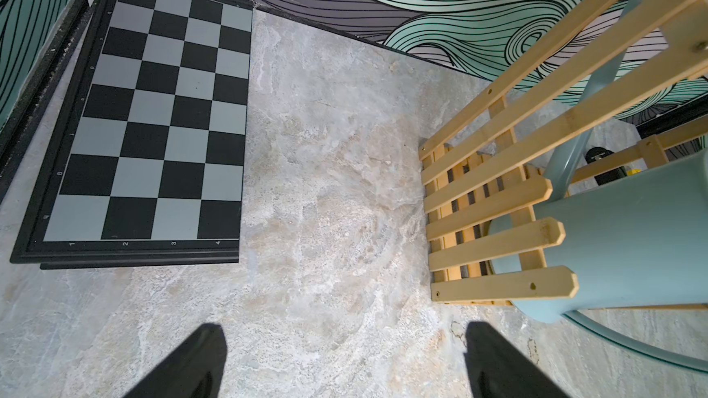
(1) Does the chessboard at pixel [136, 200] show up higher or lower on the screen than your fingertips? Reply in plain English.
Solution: In the camera image, the chessboard at pixel [136, 200] appears higher than the fingertips.
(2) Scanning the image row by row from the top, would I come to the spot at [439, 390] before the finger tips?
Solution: No.
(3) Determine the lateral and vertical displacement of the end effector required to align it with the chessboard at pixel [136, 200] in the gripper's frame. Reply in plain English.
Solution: Move the gripper 7.3 in left and 1.4 in down.
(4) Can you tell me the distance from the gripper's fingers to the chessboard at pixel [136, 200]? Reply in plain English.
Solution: Close to 9.4 in.
